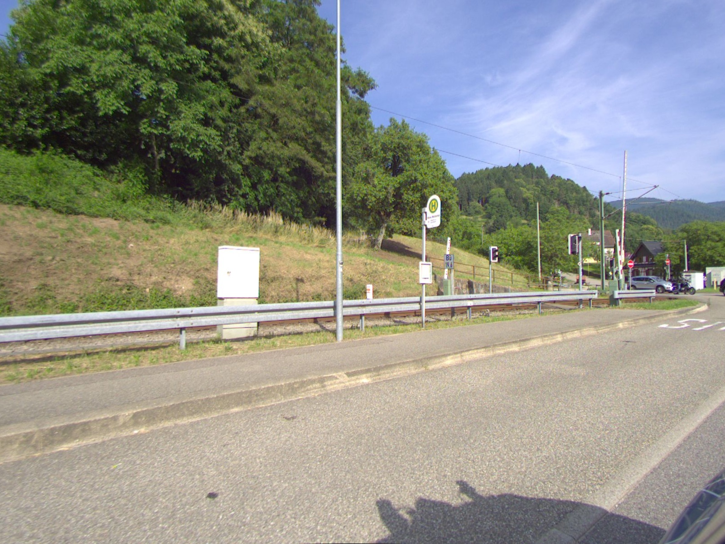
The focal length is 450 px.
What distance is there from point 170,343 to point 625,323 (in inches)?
477

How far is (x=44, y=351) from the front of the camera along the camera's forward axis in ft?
23.6

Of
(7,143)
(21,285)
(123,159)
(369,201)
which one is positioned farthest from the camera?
(369,201)

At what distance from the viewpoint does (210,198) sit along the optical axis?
77.7 feet

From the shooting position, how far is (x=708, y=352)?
340 inches

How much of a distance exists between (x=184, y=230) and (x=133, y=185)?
6.29 metres

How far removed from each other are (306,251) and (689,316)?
15.6 m

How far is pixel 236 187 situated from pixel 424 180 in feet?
37.8

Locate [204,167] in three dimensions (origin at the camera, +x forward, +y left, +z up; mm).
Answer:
(24568, 8735, 5543)

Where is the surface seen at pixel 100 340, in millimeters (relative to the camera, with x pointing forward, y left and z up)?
(8463, 4968, -1251)

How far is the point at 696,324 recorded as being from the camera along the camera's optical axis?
1340 centimetres

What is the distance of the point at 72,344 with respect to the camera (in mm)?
8109

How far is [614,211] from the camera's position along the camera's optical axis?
106ft

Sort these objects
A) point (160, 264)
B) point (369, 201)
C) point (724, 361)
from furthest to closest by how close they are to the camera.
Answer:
point (369, 201), point (160, 264), point (724, 361)

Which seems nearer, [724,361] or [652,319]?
[724,361]

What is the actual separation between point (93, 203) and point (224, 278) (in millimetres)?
12831

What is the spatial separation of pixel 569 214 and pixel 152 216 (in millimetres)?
73032

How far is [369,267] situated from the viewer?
23.3 meters

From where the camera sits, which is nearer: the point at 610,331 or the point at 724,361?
the point at 724,361

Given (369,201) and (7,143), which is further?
(369,201)

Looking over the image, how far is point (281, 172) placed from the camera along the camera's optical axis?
1031 inches

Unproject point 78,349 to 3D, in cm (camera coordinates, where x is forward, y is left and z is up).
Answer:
(721, 461, -121)

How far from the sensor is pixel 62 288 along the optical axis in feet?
46.5
